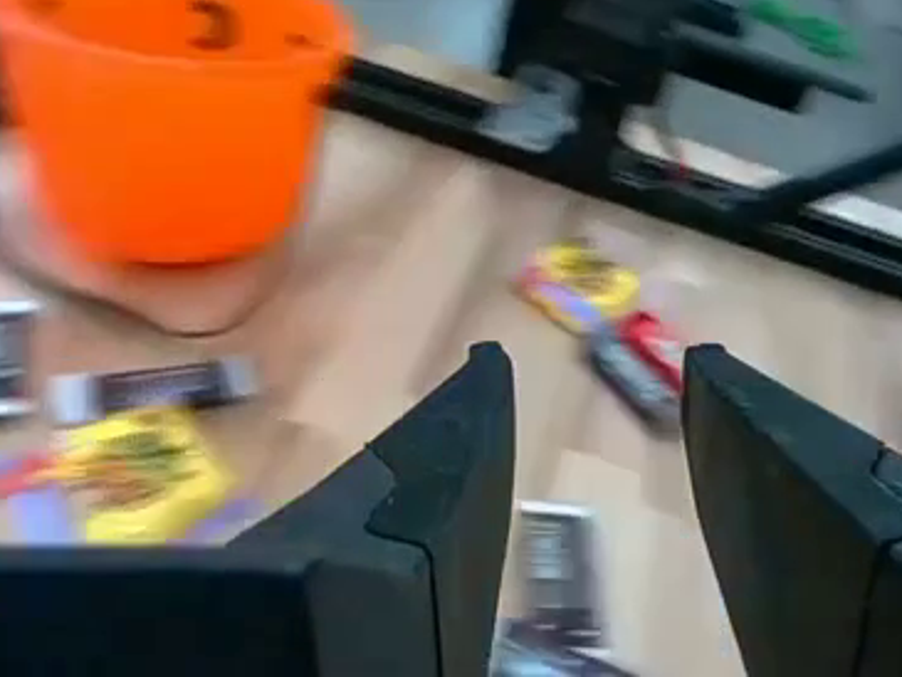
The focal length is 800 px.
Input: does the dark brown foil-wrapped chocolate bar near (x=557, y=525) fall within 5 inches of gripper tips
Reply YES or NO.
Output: NO.
